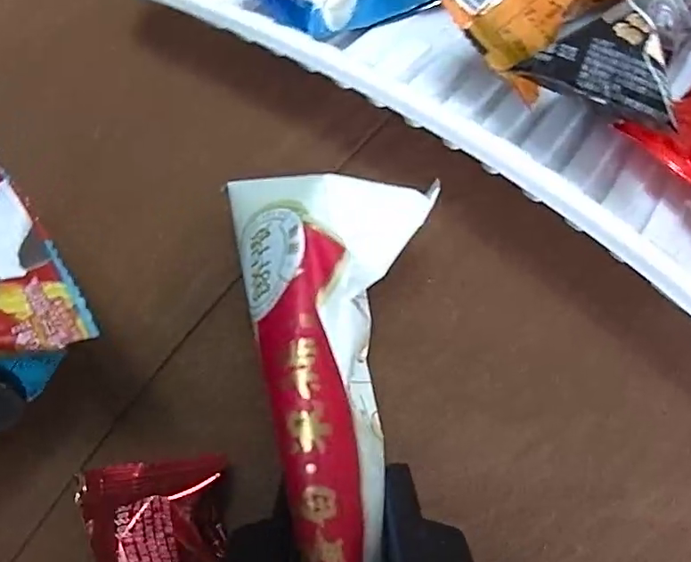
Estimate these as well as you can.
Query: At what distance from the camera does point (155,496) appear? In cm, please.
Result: It's about 12.4 centimeters away.
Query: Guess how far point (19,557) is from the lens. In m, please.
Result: The camera is 0.121 meters from point (19,557).
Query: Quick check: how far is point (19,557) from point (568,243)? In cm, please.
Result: About 18.5 centimeters.
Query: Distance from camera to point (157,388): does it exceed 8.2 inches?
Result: no
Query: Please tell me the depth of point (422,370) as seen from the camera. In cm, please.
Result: About 13.8 centimeters from the camera.
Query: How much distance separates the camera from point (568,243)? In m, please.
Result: Depth: 0.152 meters.
